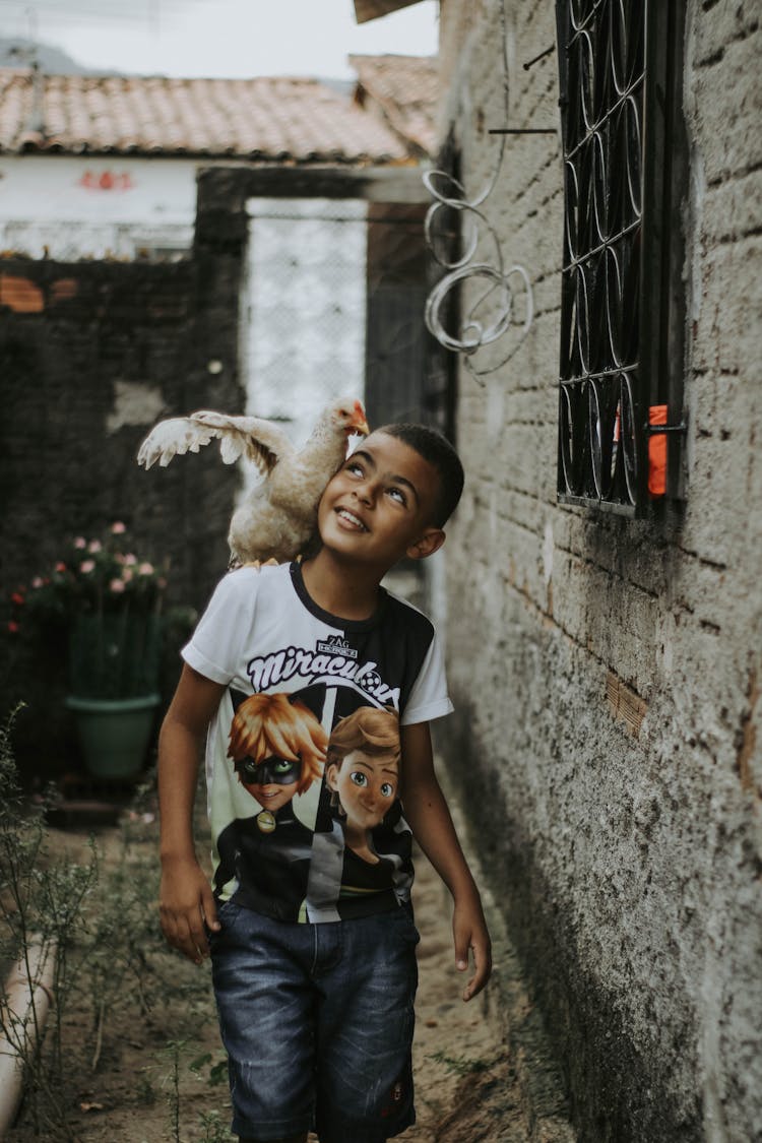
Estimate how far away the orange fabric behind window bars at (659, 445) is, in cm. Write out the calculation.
Endpoints: (658, 405), (658, 497)
Real span ~ 15.1 cm
Span in pixels = 497 - 405 = 92 px
Focal length ~ 1150 px
Distance = focal length * real span / span in pixels = 1150 * 15.1 / 92 = 188.8 cm
